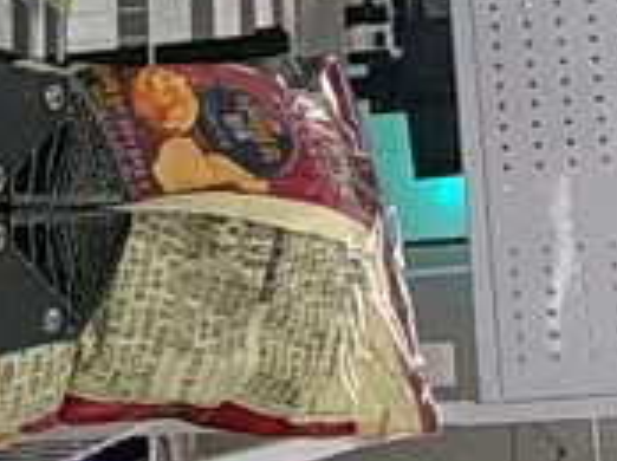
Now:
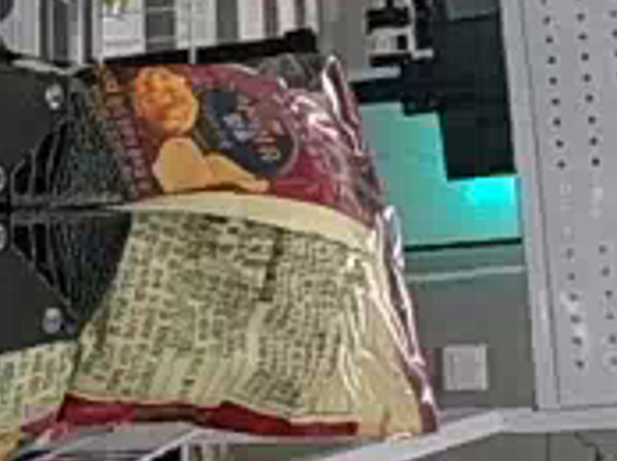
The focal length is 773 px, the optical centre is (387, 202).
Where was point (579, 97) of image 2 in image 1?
[525, 102]
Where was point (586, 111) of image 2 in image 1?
[531, 115]
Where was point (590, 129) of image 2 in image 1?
[534, 133]
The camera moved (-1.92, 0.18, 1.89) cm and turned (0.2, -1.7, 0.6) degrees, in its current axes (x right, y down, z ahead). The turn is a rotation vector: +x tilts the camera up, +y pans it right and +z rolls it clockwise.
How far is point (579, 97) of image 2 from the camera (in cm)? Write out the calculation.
Same point in image 1: (525, 102)
Lens distortion: small
With the camera's turn undone = (525, 102) rotated by (-0.2, 1.7, -0.6) degrees = (548, 103)
Shift in x = 548 - 579 = -31 px
Pixels from centre = 548 - 387 = 161 px
Depth = (focal length * move right - pixels from centre * move ahead) / shift = (773 * (-1.92) - 161 * 1.89) / (-31) = (-1484.16 - 304.29) / (-31) = -1788.45 / (-31) = 57.7 cm
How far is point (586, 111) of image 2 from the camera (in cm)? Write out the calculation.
Same point in image 1: (531, 115)
Lens distortion: small
With the camera's turn undone = (531, 115) rotated by (-0.2, 1.7, -0.6) degrees = (554, 116)
Shift in x = 554 - 586 = -32 px
Pixels from centre = 554 - 387 = 167 px
Depth = (focal length * move right - pixels from centre * move ahead) / shift = (773 * (-1.92) - 167 * 1.89) / (-32) = (-1484.16 - 315.63) / (-32) = -1799.79 / (-32) = 56.2 cm
